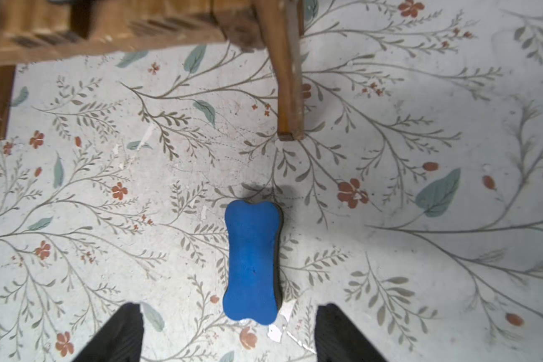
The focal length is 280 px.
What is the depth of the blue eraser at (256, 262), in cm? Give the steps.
Real span ≈ 3.1 cm
Edges: (229, 262), (277, 263)
Apparent span = √((277 - 229)² + (263 - 262)²) = 48 px
Depth = focal length · real span / apparent span = 280 · 3.1 / 48 = 18.1 cm
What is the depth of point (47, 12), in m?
0.08
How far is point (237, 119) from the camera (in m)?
0.22
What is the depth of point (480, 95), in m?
0.18
